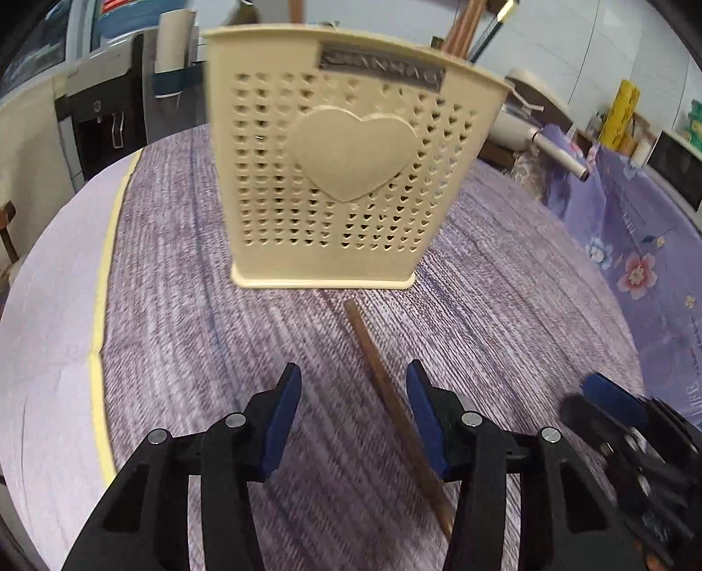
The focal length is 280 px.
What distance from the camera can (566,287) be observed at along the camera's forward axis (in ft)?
0.828

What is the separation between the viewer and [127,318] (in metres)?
0.141

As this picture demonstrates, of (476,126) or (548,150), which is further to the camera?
(548,150)

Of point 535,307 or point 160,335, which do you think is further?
point 535,307

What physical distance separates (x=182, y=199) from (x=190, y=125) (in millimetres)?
675

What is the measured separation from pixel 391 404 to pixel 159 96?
765mm

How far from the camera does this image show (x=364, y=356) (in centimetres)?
16.0

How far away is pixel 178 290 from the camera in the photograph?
16.5 centimetres

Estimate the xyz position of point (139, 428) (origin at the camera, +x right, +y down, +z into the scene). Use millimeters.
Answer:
(-115, 75, 101)

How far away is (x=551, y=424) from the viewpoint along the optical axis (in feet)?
0.463

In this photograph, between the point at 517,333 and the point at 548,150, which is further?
the point at 548,150

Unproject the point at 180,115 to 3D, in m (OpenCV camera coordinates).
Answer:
(-0.471, -0.476, 0.550)

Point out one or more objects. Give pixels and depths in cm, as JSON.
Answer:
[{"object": "table", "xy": [171, 309], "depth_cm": 15.4}, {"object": "wooden-handled spoon", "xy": [389, 399], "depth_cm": 14.4}, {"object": "cream utensil holder", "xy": [344, 173], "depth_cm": 12.4}]

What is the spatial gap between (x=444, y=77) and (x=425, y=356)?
15.5 centimetres

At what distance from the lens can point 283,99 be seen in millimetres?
91

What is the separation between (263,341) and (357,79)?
0.143 m

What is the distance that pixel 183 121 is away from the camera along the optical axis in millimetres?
590

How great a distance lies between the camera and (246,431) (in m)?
0.072
